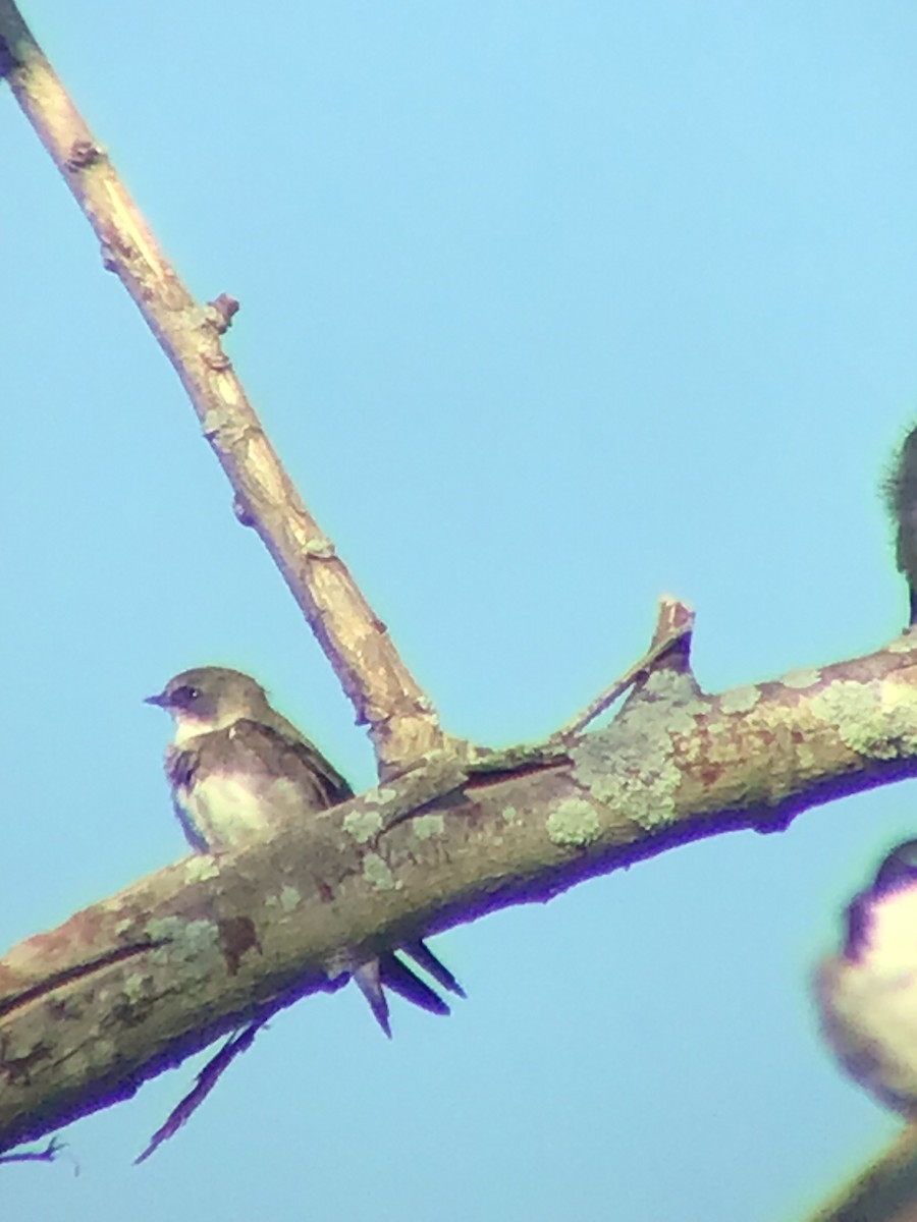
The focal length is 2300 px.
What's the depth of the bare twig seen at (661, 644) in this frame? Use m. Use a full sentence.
In camera coordinates, the bare twig seen at (661, 644) has a depth of 0.695 meters.
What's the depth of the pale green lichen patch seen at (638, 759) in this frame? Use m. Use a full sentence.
In camera coordinates, the pale green lichen patch seen at (638, 759) has a depth of 0.671 meters.
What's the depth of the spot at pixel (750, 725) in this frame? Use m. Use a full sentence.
In camera coordinates, the spot at pixel (750, 725) has a depth of 0.672 meters.
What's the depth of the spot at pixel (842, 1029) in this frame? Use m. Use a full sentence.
In camera coordinates, the spot at pixel (842, 1029) has a depth of 0.920 meters.
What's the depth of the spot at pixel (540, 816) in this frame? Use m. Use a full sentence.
In camera coordinates, the spot at pixel (540, 816) has a depth of 0.664 meters.
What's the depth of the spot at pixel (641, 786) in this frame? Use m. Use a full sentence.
In camera coordinates, the spot at pixel (641, 786) has a depth of 0.668 meters.
